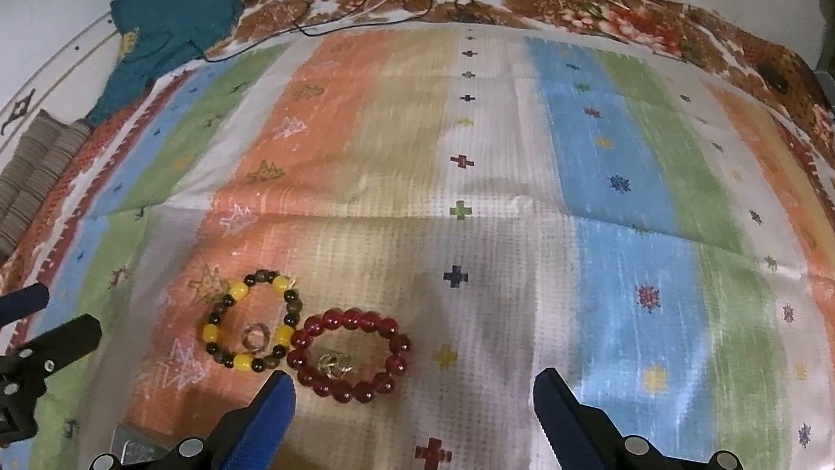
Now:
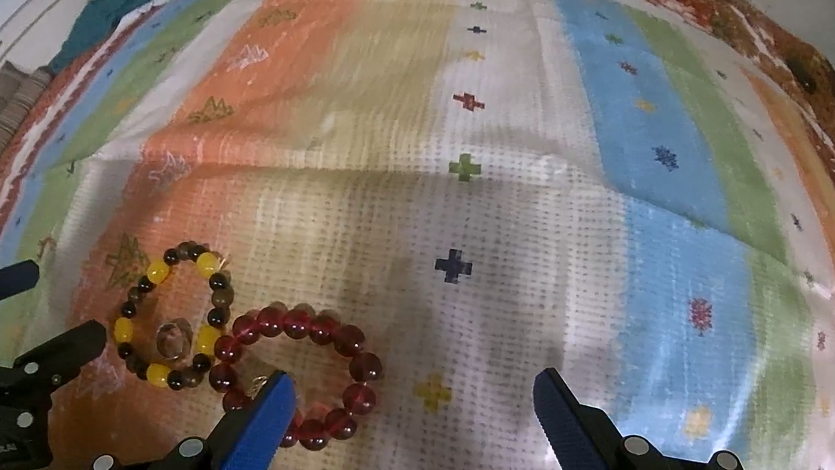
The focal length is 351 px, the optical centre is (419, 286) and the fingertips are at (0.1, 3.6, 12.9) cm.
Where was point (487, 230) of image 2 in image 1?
[477, 251]
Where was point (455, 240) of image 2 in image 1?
[456, 259]
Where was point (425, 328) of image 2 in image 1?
[439, 317]
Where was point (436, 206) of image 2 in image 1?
[442, 238]
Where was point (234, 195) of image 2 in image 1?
[297, 236]
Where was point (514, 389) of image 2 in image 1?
[501, 353]
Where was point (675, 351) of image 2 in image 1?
[625, 324]
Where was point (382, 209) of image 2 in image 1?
[405, 242]
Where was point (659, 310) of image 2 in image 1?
[608, 295]
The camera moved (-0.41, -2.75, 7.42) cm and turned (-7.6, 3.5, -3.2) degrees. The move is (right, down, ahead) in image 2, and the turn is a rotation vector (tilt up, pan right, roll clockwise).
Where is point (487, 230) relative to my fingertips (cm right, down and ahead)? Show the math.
Same point in image 1: (477, 251)
Lens distortion: small
Without the rotation = (477, 251) rotated by (7.6, -3.5, 3.2) degrees = (459, 206)
Parallax in x = 459 - 487 = -28 px
Pixels from centre = 459 - 419 = 40 px
Depth = (focal length × move right - pixels from centre × move ahead) / parallax = (351 × (-0.41) - 40 × 7.42) / (-28) = (-143.91 - 296.8) / (-28) = -440.71 / (-28) = 15.7 cm
Right of the camera = (x - centre x) × depth / focal length = (487 - 419) × 15.7 / 351 = 3.0 cm
Down from the camera = (y - centre y) × depth / focal length = (230 - 286) × 15.7 / 351 = -2.5 cm
From the fingertips = (right, down, depth) - fingertips = (3.0, -2.5, 15.7) - (0.1, 3.6, 12.9) = (2.9, -6.1, 2.8) cm
Between the fingers? no
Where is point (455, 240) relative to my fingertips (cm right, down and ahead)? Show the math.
Same point in image 1: (456, 259)
Lens distortion: small
Without the rotation = (456, 259) rotated by (7.6, -3.5, 3.2) degrees = (438, 213)
Parallax in y = 213 - 240 = -27 px
Pixels from centre = 213 - 286 = -73 px
Depth = (focal length × move down - pixels from centre × move ahead) / parallax = (351 × (-2.75) - (-73) × 7.42) / (-27) = (-965.25 - (-541.66)) / (-27) = -423.59 / (-27) = 15.7 cm
Right of the camera = (x - centre x) × depth / focal length = (455 - 419) × 15.7 / 351 = 1.6 cm
Down from the camera = (y - centre y) × depth / focal length = (240 - 286) × 15.7 / 351 = -2.1 cm
From the fingertips = (right, down, depth) - fingertips = (1.6, -2.1, 15.7) - (0.1, 3.6, 12.9) = (1.5, -5.7, 2.8) cm
Between the fingers? no
